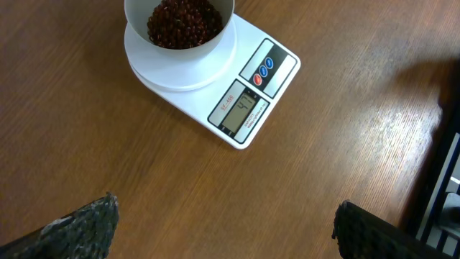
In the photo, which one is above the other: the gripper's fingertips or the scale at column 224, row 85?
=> In the photo, the scale at column 224, row 85 is above the gripper's fingertips.
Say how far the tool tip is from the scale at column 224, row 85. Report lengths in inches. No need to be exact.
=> It's 9 inches.
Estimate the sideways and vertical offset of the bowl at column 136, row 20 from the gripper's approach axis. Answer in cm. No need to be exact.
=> You'd move 11 centimetres left and 7 centimetres up.
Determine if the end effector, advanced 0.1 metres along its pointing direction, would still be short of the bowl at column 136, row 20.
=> Yes
